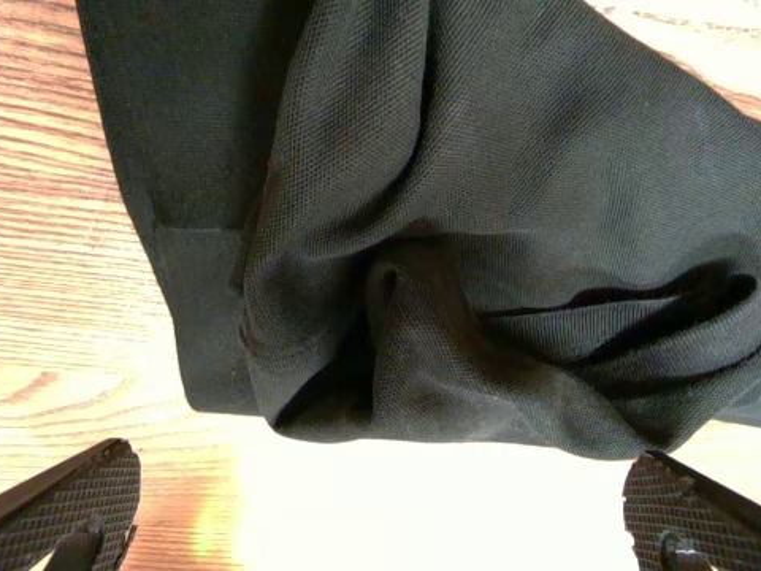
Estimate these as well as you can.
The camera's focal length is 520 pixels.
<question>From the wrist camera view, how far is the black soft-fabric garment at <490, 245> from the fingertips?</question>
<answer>88 mm from the fingertips.</answer>
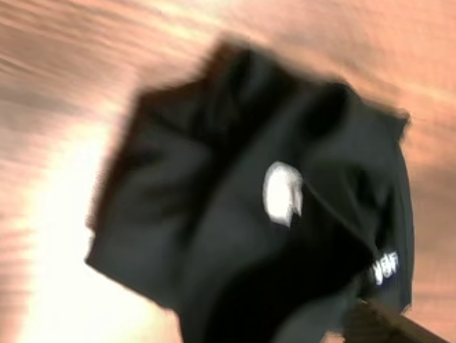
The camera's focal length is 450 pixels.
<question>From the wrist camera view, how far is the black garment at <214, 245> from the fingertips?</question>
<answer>171 mm from the fingertips.</answer>
